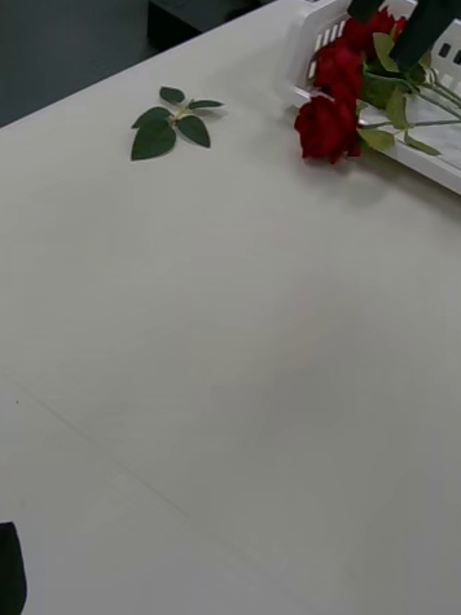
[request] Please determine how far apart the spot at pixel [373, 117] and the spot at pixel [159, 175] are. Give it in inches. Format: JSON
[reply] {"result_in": 13.5}
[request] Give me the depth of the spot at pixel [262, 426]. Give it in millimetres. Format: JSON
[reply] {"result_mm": 404}
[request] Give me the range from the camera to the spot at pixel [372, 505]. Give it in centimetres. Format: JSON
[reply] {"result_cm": 38.0}
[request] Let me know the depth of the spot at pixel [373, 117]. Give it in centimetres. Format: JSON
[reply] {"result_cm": 71.0}
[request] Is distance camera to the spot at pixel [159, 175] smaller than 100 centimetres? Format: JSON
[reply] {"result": true}
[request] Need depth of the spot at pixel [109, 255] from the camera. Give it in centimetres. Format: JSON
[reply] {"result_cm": 48.1}
